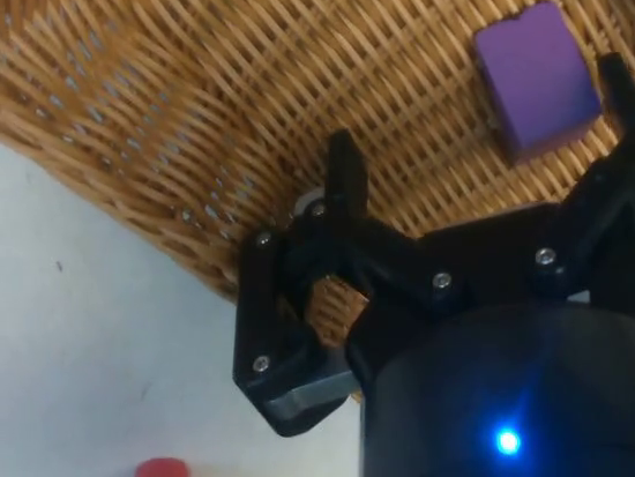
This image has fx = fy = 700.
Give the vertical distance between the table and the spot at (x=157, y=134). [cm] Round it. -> 4
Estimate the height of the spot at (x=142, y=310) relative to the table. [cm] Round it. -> 0
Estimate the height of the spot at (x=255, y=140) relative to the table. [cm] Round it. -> 2
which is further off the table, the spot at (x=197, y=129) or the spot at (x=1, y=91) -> spot at (x=1, y=91)
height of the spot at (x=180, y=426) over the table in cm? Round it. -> 0
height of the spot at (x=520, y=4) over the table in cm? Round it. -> 2
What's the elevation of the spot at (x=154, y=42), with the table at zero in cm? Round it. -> 2
